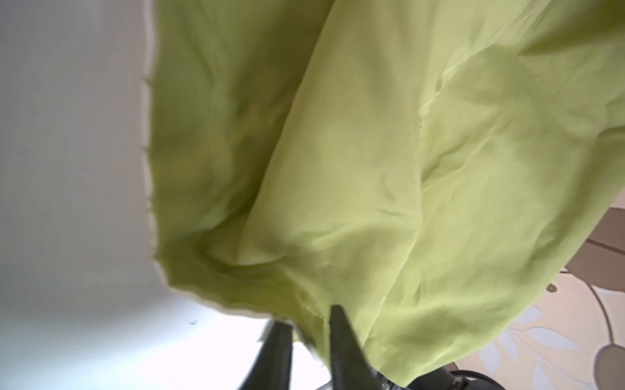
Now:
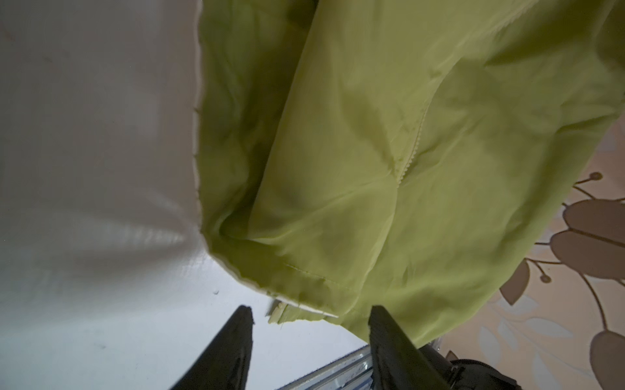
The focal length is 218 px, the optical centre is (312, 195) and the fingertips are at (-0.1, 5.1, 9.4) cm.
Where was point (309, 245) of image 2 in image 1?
[317, 270]
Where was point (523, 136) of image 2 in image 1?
[559, 139]
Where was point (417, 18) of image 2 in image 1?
out of view
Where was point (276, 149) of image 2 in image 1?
[278, 163]
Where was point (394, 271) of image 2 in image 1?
[406, 287]
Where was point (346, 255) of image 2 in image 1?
[364, 282]
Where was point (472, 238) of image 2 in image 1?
[496, 254]
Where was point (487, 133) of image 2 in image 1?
[519, 134]
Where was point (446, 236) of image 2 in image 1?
[468, 252]
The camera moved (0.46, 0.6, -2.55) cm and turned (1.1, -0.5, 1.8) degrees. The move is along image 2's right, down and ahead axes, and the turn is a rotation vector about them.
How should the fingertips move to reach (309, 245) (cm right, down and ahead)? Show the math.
In image 1: (317, 270)
Lens distortion: small
With the camera's turn undone = (317, 270) rotated by (-1.1, 0.5, -1.8) degrees = (321, 275)
Disparity in y = 275 - 245 = 30 px
Pixels from centre = 275 - 195 = 80 px
Depth = (focal length * move down - pixels from centre * move ahead) / disparity = (218 * 0.6 - 80 * (-2.55)) / 30 = (130.8 - (-204)) / 30 = 334.8 / 30 = 11.2 cm
Right of the camera ≈ -0.1 cm
Down from the camera ≈ 2.4 cm
From the fingertips = (right, down, depth) - fingertips = (-0.1, 2.4, 11.2) - (-0.1, 5.1, 9.4) = (0.0, -2.7, 1.8) cm
Is that point where the fingertips would close? no
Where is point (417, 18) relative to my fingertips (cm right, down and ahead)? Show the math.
In image 1: out of view, so can't triangulate
Depth ≈ 8.9 cm
Right of the camera ≈ 4.3 cm
Down from the camera ≈ -6.8 cm
From the fingertips = (right, down, depth) - fingertips = (4.3, -6.8, 8.9) - (-0.1, 5.1, 9.4) = (4.4, -11.9, -0.5) cm
Is that point where the fingertips would close? no
